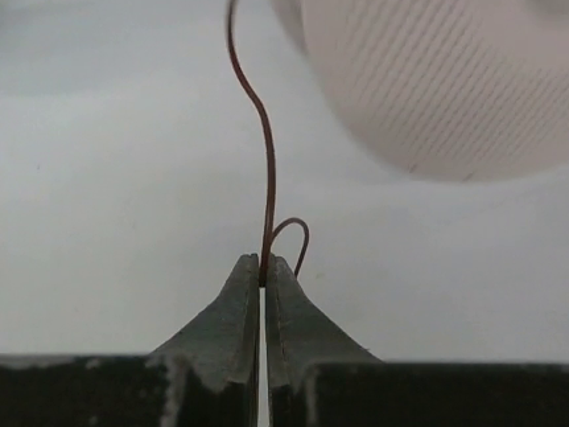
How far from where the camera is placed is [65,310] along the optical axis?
1.169 feet

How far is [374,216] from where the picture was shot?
41.9cm

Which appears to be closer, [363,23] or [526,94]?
[363,23]

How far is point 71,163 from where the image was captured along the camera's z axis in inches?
15.60

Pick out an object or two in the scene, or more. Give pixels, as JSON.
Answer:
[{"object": "thin dark brown wire", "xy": [271, 167]}]

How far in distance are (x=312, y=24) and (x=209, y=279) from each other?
0.830 ft

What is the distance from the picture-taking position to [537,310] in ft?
1.348

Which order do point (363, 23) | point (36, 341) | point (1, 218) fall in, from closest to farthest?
1. point (363, 23)
2. point (36, 341)
3. point (1, 218)

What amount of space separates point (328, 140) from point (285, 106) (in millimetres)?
47

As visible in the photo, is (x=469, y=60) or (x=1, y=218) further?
(x=1, y=218)

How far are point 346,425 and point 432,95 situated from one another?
0.568ft

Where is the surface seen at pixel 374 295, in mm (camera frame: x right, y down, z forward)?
(68, 62, 394)

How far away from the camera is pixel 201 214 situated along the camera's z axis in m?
0.397

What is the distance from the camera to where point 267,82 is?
45.0 cm

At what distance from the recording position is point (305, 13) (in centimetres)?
15.7

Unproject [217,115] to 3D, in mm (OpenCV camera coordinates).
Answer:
(-57, -82, 430)

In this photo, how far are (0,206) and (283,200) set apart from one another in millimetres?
213

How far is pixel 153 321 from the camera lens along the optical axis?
1.190 feet
